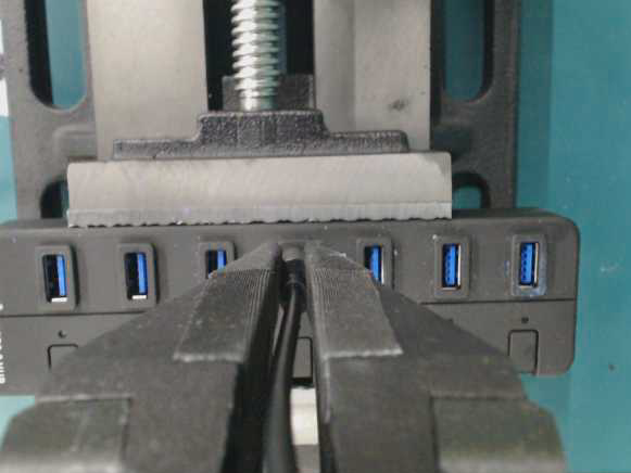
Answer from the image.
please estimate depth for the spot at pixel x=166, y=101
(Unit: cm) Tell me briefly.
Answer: Relative to the camera, the spot at pixel x=166, y=101 sits at a depth of 20.4cm.
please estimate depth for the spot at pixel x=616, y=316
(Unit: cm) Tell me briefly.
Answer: Relative to the camera, the spot at pixel x=616, y=316 sits at a depth of 24.9cm.
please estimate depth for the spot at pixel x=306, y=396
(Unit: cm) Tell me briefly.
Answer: Relative to the camera, the spot at pixel x=306, y=396 sits at a depth of 19.4cm.
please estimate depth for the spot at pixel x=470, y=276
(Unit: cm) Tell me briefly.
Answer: Relative to the camera, the spot at pixel x=470, y=276 sits at a depth of 19.0cm.
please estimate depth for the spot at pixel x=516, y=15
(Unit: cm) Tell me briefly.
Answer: Relative to the camera, the spot at pixel x=516, y=15 sits at a depth of 22.4cm.
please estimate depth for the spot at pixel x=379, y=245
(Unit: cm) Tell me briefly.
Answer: Relative to the camera, the spot at pixel x=379, y=245 sits at a depth of 18.6cm.
